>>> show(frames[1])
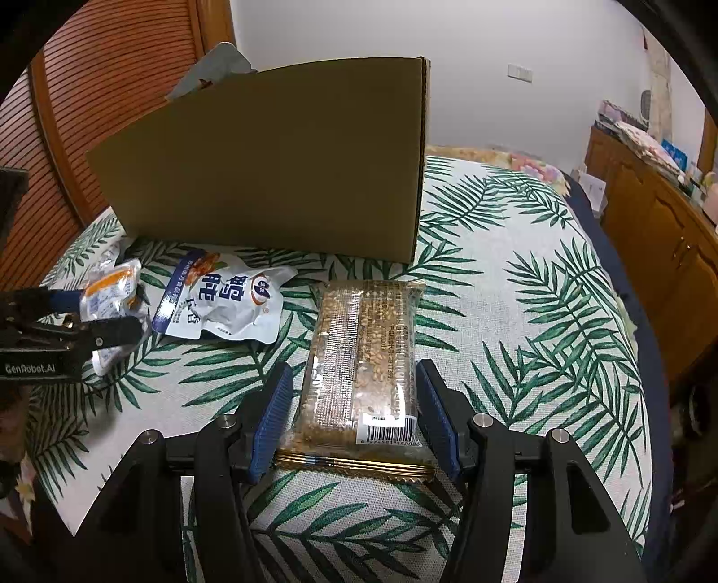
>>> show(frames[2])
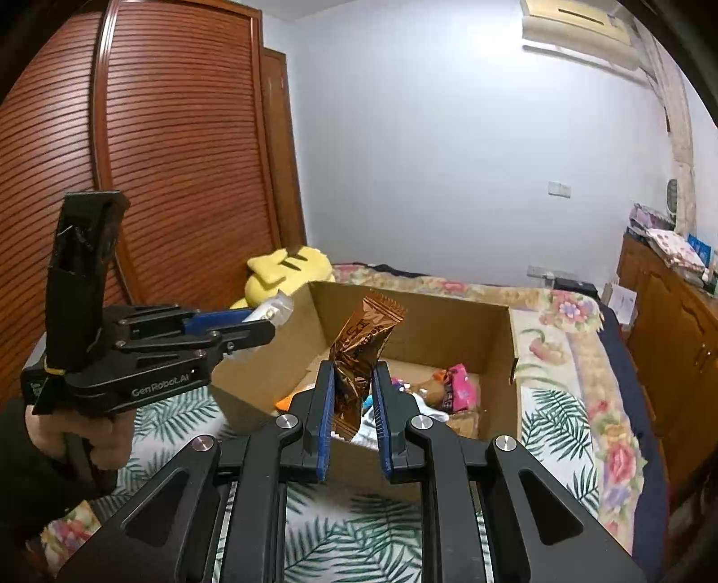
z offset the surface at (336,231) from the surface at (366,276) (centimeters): 91.2
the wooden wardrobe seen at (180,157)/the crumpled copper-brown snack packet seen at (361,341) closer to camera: crumpled copper-brown snack packet
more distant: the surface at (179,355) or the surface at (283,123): surface at (283,123)
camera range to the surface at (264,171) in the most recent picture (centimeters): 105.6
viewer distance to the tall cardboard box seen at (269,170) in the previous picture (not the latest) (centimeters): 14.1
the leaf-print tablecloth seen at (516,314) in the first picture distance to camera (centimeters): 14.3
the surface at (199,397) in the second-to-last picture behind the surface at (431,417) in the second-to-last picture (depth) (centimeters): 3.3
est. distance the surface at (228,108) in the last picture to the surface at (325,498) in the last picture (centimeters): 118.0
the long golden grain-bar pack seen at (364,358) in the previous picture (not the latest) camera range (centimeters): 11.4
